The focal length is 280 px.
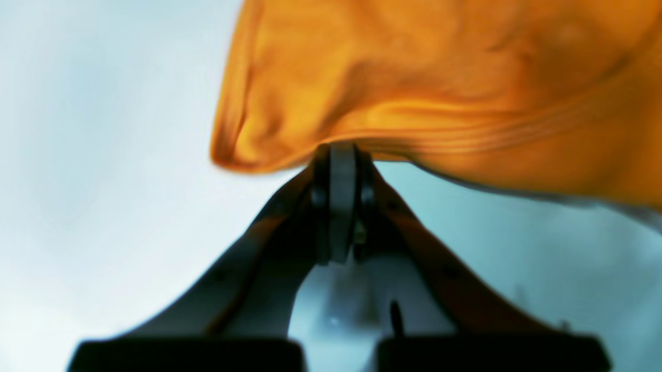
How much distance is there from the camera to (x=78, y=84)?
0.127 m

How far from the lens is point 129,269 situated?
12.2cm

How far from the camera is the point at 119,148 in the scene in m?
0.125

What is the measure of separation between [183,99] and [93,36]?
0.054 metres

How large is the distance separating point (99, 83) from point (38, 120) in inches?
1.28

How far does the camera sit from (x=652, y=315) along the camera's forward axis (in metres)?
0.118

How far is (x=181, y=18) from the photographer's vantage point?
5.10 inches

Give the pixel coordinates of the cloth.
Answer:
[439, 78]

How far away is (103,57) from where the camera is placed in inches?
5.05

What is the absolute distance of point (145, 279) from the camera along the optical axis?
122 mm

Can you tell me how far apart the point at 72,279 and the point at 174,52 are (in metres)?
0.111

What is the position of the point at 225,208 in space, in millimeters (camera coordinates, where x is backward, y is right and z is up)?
(-124, -49, -9)

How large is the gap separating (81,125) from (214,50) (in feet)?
0.227

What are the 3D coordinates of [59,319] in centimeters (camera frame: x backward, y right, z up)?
(-12.1, -12.2, -5.7)

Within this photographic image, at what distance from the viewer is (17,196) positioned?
12.4 cm
